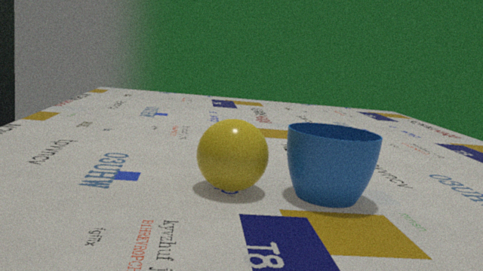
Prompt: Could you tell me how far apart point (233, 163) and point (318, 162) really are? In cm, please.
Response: 7

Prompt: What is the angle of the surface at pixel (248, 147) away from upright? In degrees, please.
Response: 26

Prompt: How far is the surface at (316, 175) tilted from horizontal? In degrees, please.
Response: 78

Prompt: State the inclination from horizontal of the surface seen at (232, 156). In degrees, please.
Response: 77

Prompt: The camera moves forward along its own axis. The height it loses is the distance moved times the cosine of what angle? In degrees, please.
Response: 79

